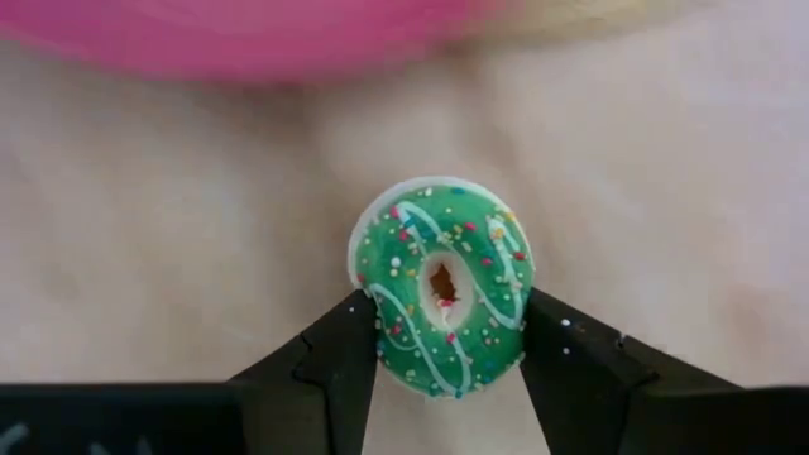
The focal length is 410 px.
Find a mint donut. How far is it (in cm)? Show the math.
Pixel: (439, 252)
Edges: (410, 181), (484, 385)
Span in pixels = sqrt((484 - 410)^2 + (385 - 181)^2) = 217 px
Real span ≈ 4.9 cm
Depth = focal length * real span / span in pixels = 410 * 4.9 / 217 = 9.3 cm
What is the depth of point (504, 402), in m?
0.113
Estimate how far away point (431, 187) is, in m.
0.094
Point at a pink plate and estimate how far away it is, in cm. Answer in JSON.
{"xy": [369, 37], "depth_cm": 10.2}
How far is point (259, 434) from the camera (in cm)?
3.8
